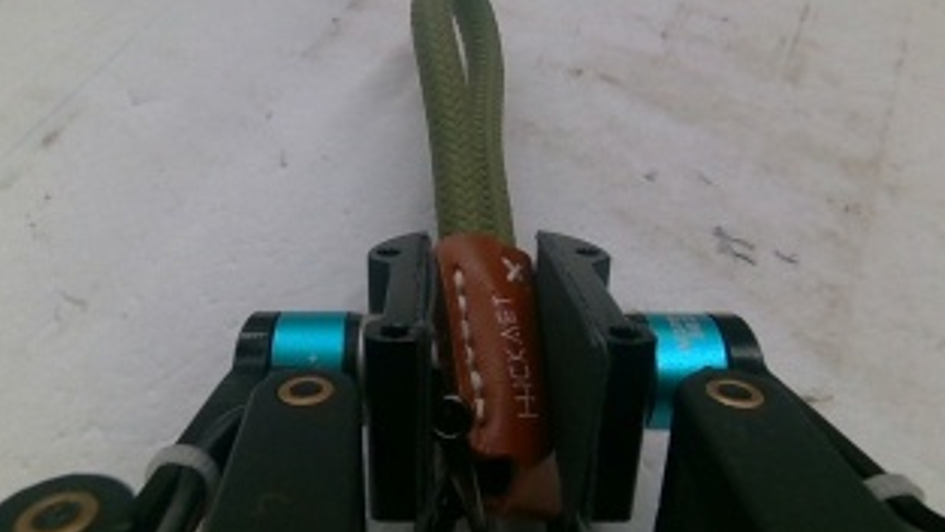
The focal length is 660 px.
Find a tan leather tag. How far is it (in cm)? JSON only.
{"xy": [490, 346], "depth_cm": 8.7}
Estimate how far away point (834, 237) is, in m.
0.125
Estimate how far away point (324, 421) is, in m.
0.066
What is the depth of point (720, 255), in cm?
12.3
